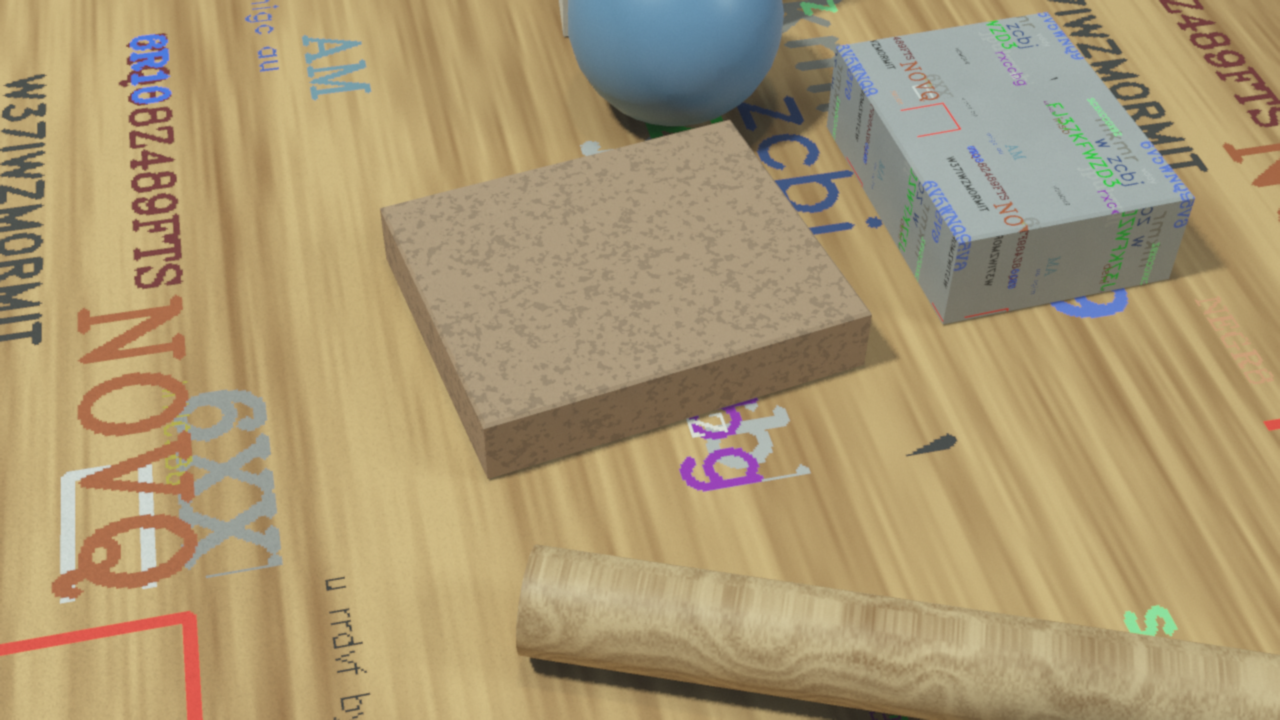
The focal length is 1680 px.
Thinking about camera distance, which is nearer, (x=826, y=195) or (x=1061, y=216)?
(x=1061, y=216)

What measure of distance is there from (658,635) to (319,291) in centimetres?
15.8

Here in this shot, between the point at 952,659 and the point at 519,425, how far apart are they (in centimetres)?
11.8

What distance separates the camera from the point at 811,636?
0.353 metres

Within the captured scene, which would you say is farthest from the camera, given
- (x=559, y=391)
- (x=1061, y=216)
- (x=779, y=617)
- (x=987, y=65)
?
(x=987, y=65)

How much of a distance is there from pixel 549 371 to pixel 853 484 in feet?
0.262

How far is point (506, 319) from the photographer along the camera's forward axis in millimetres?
423

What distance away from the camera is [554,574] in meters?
0.361

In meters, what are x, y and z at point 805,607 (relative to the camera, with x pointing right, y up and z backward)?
(0.035, -0.053, -0.356)

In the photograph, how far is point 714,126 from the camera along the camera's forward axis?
47.9 centimetres

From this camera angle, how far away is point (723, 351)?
0.416 m

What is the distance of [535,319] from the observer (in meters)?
0.423

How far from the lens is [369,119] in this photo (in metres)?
0.511

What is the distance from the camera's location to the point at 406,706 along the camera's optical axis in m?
0.367

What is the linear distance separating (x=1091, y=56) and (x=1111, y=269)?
113 millimetres

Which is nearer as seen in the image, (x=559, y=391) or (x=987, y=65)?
(x=559, y=391)

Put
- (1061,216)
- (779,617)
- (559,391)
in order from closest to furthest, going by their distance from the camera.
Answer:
1. (779,617)
2. (559,391)
3. (1061,216)

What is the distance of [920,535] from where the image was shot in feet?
1.319

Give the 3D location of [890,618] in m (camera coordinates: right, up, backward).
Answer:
(0.053, -0.055, -0.354)

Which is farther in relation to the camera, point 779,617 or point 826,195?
point 826,195

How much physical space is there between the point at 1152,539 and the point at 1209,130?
0.547 ft

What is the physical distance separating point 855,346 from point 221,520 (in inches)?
6.49

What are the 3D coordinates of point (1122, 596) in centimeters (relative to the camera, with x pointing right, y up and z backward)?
(11.2, -5.5, -39.0)
